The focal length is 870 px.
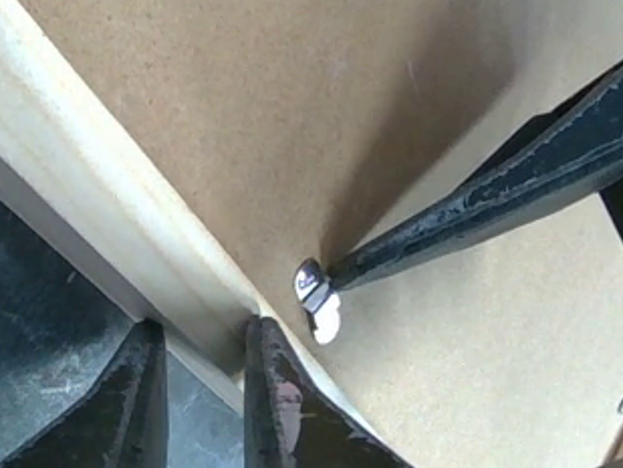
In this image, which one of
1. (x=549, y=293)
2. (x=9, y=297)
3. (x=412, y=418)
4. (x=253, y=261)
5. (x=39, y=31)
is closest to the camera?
(x=39, y=31)

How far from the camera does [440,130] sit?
202mm

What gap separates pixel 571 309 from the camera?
1.034 feet

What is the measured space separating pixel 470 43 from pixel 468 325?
0.083 metres

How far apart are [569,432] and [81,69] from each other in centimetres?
29.7

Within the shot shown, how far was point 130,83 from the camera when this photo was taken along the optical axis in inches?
4.82

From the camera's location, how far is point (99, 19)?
11.5 cm

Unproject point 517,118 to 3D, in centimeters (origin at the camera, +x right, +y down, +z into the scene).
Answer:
(5.3, -3.0, 23.5)

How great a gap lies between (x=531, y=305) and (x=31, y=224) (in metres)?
0.197

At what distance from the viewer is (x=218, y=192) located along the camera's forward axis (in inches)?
5.71

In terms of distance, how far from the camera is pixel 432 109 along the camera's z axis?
0.644ft

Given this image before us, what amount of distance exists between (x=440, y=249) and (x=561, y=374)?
173 millimetres

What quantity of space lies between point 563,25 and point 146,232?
0.160m

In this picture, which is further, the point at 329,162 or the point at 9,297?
the point at 329,162

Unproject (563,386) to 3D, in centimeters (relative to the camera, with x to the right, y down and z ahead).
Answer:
(9.2, 5.6, 33.6)

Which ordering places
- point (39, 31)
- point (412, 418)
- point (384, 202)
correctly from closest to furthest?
point (39, 31) < point (384, 202) < point (412, 418)

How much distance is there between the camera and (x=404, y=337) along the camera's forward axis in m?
0.219

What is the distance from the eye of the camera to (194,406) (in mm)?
175

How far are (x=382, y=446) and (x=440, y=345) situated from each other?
0.149 m

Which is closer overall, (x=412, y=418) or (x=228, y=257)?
(x=228, y=257)

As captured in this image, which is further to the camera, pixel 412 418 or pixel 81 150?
pixel 412 418

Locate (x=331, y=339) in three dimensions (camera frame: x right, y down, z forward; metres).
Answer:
(0.004, 0.023, 0.191)

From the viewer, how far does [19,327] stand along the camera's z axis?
132 mm
